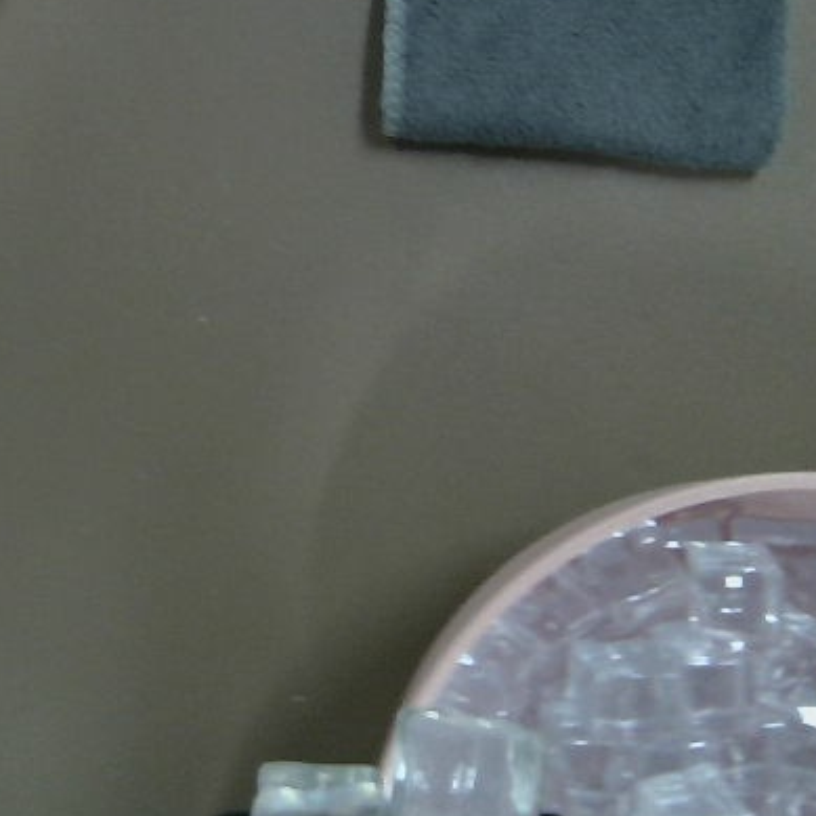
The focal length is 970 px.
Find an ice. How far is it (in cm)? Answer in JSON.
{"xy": [466, 772], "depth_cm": 13.6}
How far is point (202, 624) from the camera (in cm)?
30.7
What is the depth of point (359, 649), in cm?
30.6
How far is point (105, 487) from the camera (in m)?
0.307
